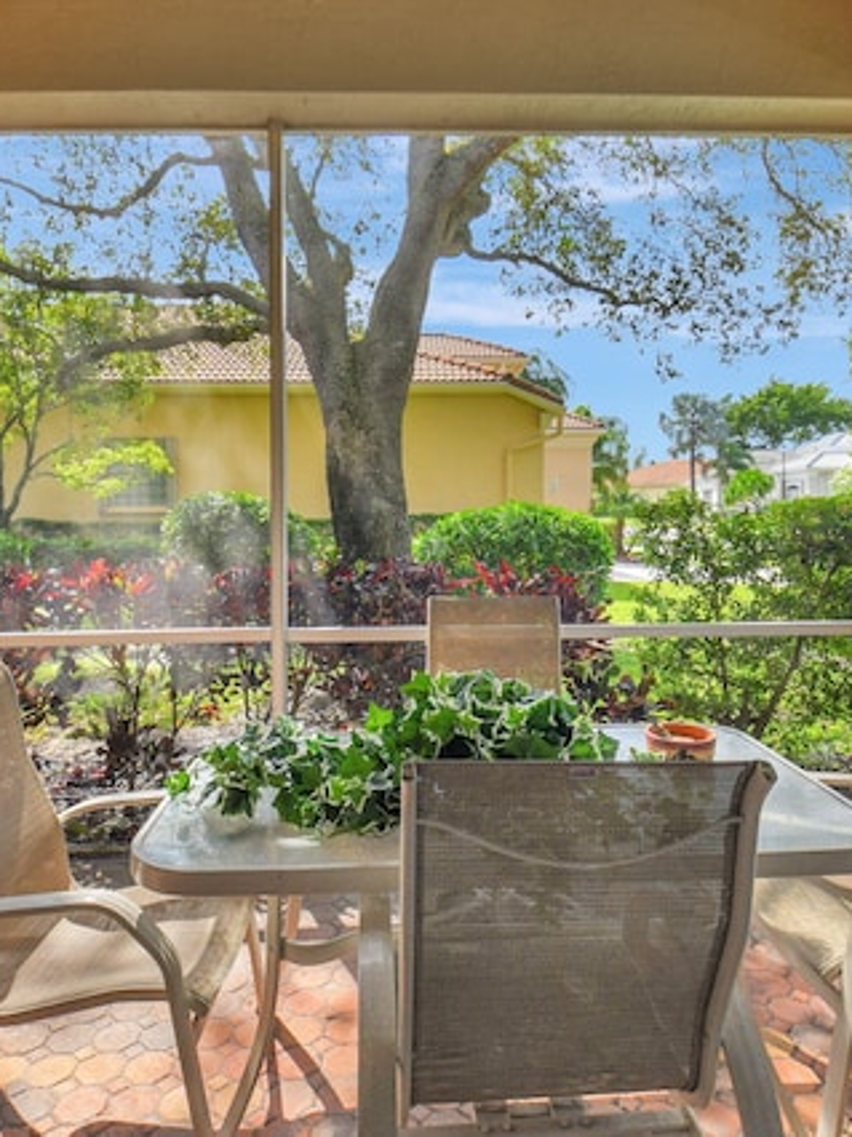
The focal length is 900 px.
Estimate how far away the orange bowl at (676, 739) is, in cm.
209.6
